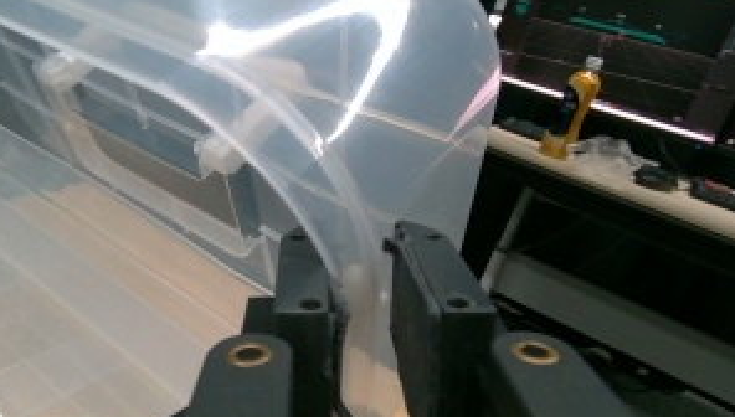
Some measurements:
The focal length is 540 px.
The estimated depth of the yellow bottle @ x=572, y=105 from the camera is 47 in.
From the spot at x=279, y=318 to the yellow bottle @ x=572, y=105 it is 48 in.
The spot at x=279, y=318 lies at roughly 3 in from the camera.
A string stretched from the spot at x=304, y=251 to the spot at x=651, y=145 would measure 59 in.
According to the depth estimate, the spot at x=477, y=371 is 3 in from the camera.
